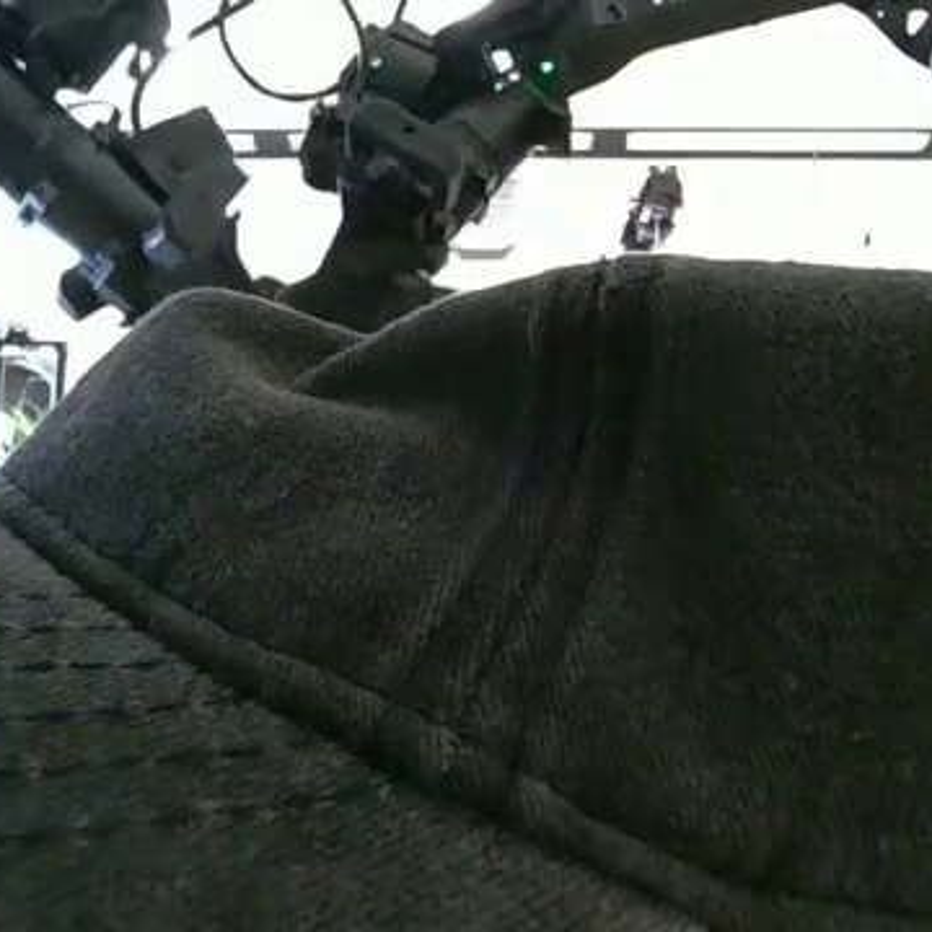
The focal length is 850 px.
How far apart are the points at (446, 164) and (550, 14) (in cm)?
15.0
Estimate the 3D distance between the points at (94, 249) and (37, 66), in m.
0.102
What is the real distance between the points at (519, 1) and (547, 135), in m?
0.079
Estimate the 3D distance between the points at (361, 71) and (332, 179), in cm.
8.2
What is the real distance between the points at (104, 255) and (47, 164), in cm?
4.9
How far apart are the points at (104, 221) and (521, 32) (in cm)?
27.0
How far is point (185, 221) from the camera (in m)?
0.389
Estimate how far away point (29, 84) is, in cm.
41.6
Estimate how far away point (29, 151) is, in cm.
41.4
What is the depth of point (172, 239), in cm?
39.0
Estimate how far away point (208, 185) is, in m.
0.397
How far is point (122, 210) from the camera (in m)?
0.437
